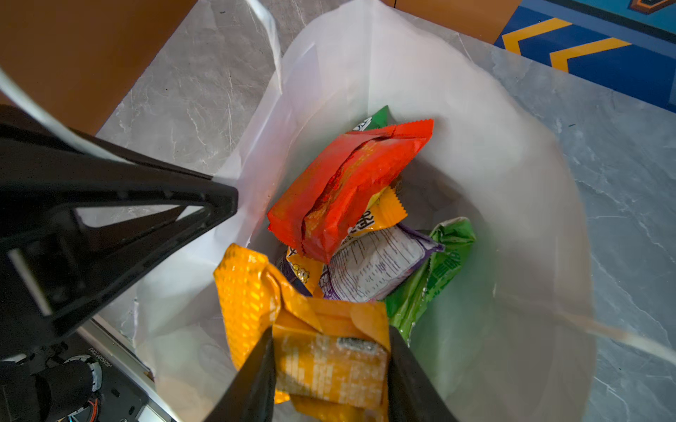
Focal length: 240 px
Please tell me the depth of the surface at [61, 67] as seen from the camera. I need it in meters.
0.397 m.
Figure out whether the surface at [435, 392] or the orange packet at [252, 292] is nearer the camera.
The surface at [435, 392] is the nearer one.
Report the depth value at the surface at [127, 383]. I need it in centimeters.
Roughly 34.5 cm.
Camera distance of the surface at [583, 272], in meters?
Close to 0.092 m.
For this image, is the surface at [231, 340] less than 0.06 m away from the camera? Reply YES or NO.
NO
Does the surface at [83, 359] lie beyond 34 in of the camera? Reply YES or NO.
NO
